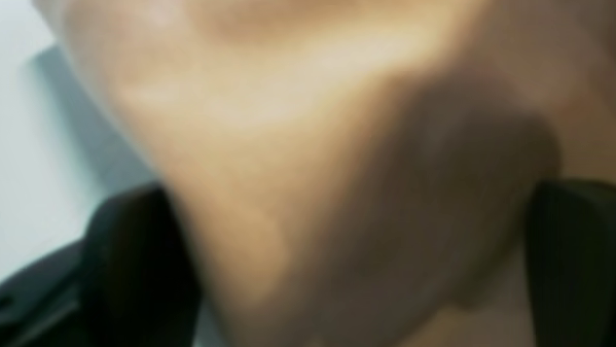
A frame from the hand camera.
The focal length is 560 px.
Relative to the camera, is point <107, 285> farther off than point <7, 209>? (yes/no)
no

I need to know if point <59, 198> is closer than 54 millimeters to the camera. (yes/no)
no

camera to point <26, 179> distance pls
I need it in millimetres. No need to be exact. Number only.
123

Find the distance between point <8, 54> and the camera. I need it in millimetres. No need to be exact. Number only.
129

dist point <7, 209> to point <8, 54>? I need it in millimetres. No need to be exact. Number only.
33

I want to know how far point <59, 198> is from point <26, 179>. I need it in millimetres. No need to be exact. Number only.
7

